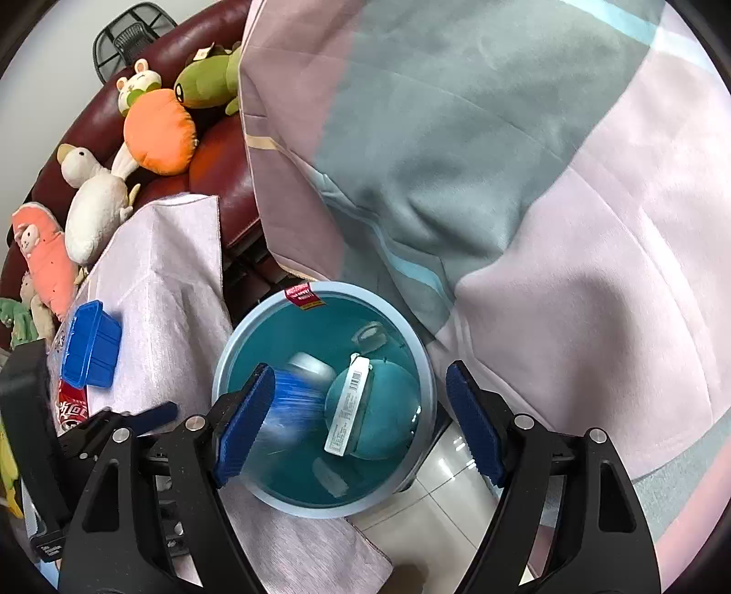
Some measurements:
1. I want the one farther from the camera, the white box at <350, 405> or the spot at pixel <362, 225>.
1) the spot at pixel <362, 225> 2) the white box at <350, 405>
2
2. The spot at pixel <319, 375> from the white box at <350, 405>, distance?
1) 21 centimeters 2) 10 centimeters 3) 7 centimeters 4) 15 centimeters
3
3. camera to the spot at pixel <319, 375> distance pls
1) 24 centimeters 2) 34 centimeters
2
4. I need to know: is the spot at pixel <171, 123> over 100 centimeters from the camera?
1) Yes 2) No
2
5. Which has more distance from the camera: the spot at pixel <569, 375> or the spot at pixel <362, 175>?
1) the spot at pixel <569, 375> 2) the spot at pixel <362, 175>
2
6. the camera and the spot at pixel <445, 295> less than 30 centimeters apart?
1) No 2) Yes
2
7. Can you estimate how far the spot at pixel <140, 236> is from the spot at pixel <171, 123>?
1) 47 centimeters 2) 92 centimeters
1
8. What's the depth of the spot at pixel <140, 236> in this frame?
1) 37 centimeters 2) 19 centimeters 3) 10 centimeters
1
